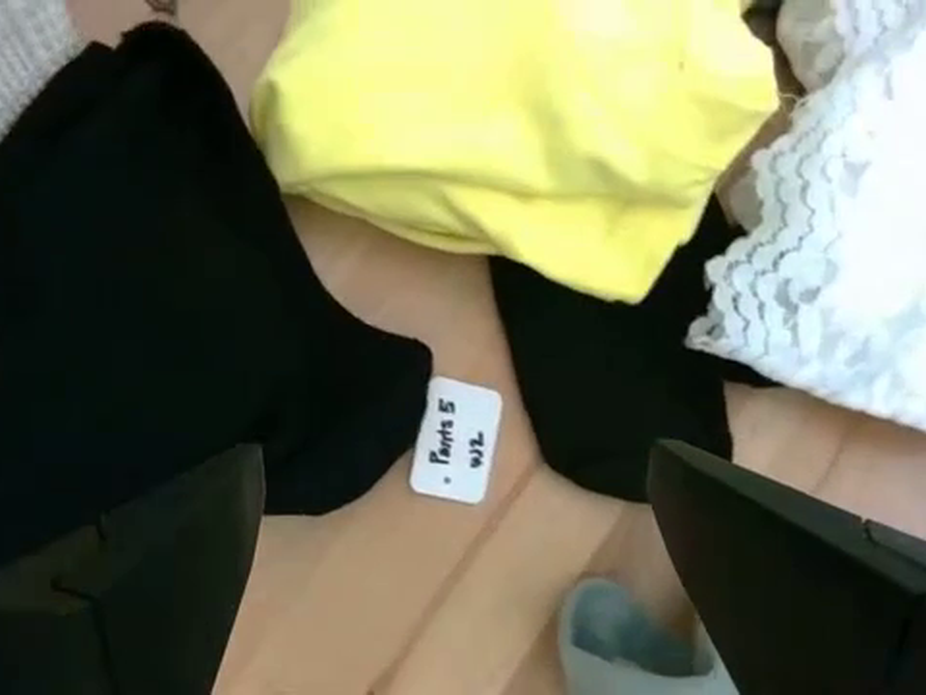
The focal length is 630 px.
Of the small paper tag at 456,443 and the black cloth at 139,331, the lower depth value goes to the black cloth.
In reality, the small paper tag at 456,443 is 35 millimeters wide.
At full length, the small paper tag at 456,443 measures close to 52 millimeters.
